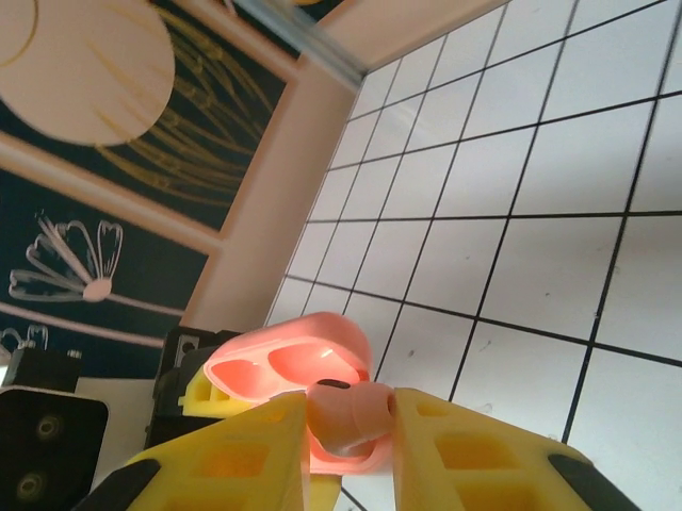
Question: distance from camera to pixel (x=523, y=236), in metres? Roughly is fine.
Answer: 0.37 metres

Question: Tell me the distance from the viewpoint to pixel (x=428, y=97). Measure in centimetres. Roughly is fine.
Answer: 58 centimetres

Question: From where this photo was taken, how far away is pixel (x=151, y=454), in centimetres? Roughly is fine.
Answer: 7 centimetres

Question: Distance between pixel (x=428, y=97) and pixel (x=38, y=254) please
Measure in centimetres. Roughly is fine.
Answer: 59 centimetres

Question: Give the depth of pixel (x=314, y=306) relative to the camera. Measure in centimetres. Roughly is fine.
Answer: 60 centimetres

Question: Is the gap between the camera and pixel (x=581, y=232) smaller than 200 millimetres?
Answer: nope

